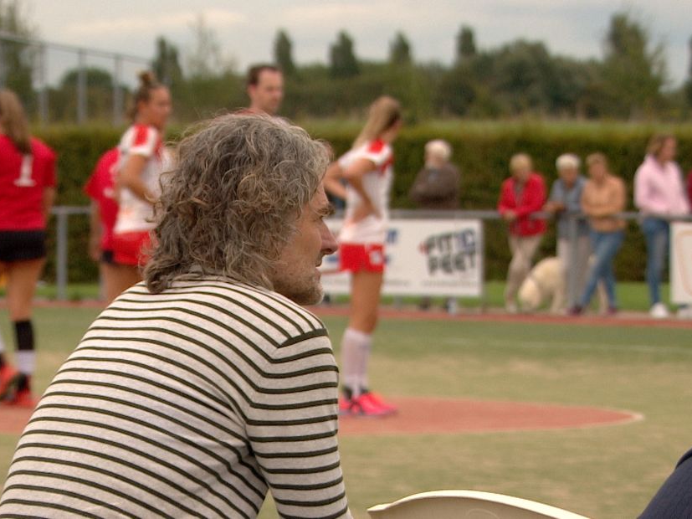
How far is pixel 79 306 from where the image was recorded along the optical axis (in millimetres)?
18773

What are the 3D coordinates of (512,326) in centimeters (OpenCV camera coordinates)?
(189, 75, 1620)

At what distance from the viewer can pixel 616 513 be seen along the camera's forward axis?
586 centimetres

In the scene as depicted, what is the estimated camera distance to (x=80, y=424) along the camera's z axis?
250 cm

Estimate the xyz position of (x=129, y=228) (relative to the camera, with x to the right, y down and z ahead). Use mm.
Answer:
(-1283, -181, 8420)

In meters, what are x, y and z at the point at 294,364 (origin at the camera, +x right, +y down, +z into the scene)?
(-0.09, 0.18, 2.49)

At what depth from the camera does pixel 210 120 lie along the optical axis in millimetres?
2893

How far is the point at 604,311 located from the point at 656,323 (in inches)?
43.4

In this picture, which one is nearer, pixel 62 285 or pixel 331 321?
pixel 331 321

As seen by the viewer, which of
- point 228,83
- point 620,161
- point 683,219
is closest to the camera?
point 683,219

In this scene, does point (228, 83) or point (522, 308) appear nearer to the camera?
point (522, 308)

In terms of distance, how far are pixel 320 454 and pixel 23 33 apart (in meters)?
50.6

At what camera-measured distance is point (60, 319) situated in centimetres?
1656

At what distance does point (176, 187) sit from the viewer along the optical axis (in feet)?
9.07

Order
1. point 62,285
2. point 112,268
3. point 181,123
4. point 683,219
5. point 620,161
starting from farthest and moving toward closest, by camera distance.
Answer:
1. point 181,123
2. point 620,161
3. point 62,285
4. point 683,219
5. point 112,268

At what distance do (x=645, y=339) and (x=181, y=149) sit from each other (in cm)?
1218

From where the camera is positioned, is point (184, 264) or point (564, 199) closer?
point (184, 264)

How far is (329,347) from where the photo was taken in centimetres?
255

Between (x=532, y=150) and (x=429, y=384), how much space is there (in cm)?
1515

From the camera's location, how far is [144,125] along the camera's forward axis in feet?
27.8

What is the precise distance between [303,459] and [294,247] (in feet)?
1.60

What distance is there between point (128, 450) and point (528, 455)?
5.06 m

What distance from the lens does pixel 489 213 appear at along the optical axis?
694 inches
